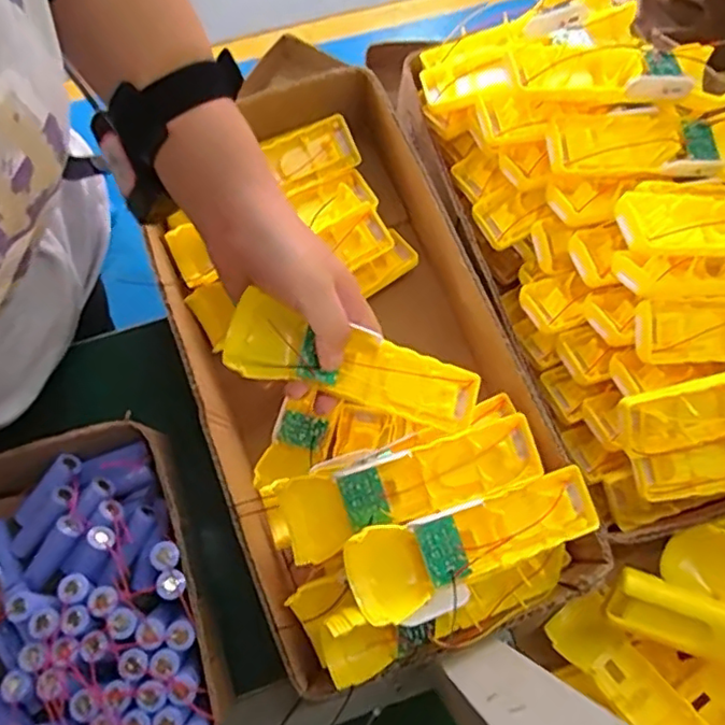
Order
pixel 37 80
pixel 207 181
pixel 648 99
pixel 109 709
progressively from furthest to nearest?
pixel 648 99 > pixel 109 709 > pixel 207 181 > pixel 37 80

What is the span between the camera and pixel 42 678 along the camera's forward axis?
15.19 inches

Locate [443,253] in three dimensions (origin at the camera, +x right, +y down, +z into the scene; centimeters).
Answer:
(6.3, -8.5, 49.0)

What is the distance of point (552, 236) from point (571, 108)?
0.088 m

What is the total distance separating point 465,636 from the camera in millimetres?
391

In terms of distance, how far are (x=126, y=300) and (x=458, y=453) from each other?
16.30 inches

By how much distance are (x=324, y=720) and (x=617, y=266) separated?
374 mm

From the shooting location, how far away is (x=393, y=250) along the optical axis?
0.506m

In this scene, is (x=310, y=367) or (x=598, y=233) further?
(x=598, y=233)

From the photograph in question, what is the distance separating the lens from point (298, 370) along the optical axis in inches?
14.19

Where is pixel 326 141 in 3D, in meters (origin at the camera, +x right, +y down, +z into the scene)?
(-0.030, -0.182, 0.517)

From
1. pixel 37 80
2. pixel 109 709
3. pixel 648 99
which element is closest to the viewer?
pixel 37 80

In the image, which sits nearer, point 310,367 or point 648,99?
point 310,367

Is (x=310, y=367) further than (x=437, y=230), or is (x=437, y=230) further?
(x=437, y=230)

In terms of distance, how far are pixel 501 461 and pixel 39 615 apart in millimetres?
306

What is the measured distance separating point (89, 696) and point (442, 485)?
25.0cm

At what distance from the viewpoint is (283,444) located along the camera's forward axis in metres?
0.475

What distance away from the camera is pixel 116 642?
0.391 m

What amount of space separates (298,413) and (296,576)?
0.393 feet

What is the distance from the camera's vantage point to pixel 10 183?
0.231 m

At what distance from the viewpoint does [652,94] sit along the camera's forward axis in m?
0.434

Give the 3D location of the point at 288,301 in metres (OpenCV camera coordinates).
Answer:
(-0.041, -0.034, 0.347)

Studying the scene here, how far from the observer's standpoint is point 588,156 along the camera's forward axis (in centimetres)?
42.3
